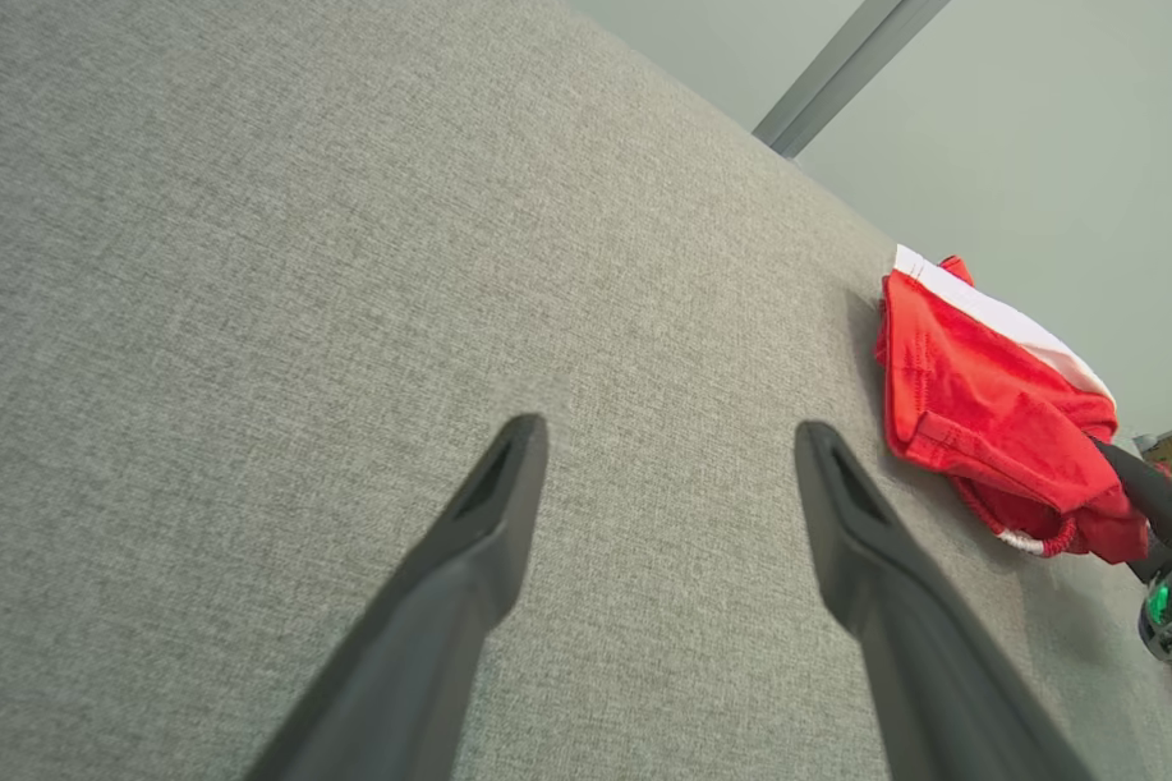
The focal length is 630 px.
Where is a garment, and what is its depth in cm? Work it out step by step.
Position in the image: (984, 413)
Edges: (882, 321), (1148, 535)
Span in pixels = sqrt((1148 - 882)^2 + (535 - 321)^2) = 341 px
Actual span ≈ 17.6 cm
Distance from the camera = focal length * actual span / span in pixels = 630 * 17.6 / 341 = 32.5 cm
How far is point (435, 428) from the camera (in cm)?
18.2
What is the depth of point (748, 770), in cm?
19.7
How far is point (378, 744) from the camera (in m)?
0.061
